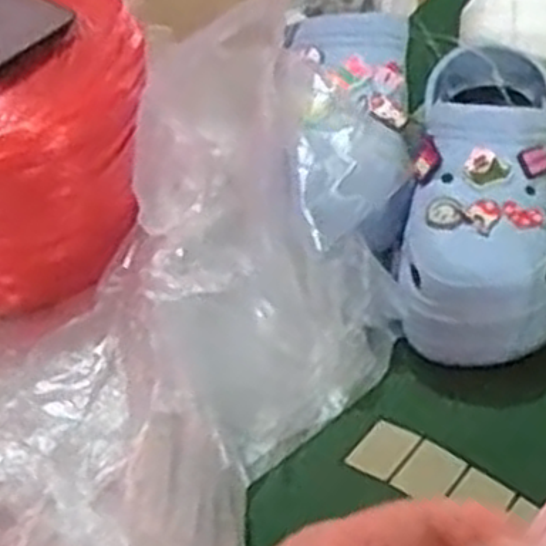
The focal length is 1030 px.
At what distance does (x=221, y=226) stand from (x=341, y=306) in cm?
10.3

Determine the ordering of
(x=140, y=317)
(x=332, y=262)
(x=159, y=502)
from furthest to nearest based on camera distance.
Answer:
(x=332, y=262), (x=140, y=317), (x=159, y=502)

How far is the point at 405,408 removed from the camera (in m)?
0.62

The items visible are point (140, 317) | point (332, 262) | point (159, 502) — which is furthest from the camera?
point (332, 262)

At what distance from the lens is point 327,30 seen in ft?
2.44

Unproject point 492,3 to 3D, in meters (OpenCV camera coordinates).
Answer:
(0.165, -0.201, 0.778)

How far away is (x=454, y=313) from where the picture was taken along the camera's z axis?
61.1 cm

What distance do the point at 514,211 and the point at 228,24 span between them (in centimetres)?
21.6

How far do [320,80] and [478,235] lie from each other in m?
0.14

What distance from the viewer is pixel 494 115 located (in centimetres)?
66.3

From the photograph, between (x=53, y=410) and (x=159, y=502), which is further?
(x=53, y=410)

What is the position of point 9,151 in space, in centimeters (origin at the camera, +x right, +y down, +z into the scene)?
(-15.0, -6.9, 59.2)

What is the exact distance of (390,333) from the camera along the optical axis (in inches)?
25.39

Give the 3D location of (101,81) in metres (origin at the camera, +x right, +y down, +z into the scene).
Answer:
(-0.104, -0.116, 0.632)

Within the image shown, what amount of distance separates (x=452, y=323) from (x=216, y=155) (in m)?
0.20

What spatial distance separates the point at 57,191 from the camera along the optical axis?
629 mm

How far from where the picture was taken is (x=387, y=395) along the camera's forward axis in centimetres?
63.0

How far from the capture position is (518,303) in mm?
602

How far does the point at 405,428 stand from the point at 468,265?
0.343 feet

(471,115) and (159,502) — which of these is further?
(471,115)

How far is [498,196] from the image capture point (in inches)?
24.81

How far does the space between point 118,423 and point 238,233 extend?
16.2cm

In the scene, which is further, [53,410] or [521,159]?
[521,159]
